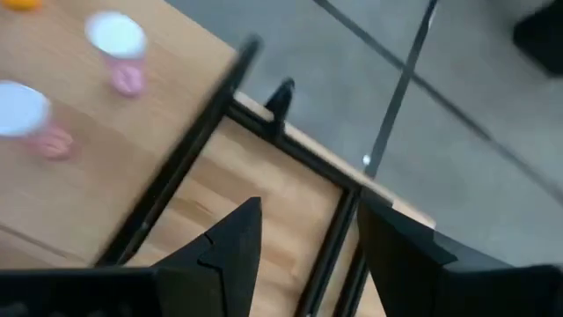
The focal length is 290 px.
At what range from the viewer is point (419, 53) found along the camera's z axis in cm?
196.6

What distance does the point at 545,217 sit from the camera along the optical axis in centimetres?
211.0

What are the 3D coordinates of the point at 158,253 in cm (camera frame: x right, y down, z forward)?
(-14.9, 10.9, 32.7)

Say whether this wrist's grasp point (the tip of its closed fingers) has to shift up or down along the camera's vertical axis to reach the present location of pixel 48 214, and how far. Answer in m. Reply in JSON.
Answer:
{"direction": "down", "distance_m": 0.027}

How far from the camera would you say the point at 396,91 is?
5.859ft

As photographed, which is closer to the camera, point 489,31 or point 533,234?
point 533,234

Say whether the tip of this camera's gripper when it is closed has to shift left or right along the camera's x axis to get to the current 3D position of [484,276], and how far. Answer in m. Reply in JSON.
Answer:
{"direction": "right", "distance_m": 0.023}

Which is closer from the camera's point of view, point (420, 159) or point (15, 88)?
point (15, 88)

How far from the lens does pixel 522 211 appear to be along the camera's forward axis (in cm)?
202.3

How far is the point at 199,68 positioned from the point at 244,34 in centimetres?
133.3

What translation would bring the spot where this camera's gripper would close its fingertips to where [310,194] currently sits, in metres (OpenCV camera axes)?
(0.023, 0.034, 0.315)

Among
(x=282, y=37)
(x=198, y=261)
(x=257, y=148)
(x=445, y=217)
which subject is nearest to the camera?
(x=198, y=261)

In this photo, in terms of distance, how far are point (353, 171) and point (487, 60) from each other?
251.7 centimetres

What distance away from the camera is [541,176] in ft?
7.264

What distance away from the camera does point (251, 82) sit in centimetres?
141.1

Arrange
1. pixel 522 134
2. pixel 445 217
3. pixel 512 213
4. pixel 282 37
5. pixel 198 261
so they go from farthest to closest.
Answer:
pixel 522 134
pixel 512 213
pixel 445 217
pixel 282 37
pixel 198 261

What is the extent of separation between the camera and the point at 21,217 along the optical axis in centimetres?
22.3

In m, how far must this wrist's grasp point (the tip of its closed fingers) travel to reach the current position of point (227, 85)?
0.164

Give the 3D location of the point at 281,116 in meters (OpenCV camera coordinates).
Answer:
(-0.007, -0.058, 0.392)

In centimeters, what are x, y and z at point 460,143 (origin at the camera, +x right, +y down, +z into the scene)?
(117.5, -10.0, 192.0)

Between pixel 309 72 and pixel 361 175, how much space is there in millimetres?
1211

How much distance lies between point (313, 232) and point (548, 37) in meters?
3.087

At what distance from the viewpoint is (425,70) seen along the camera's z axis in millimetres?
1948

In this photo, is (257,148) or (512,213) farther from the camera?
(512,213)

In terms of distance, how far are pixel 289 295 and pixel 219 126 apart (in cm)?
24.6

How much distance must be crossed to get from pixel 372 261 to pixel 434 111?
206.2 cm

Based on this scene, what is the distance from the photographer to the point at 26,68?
0.192m
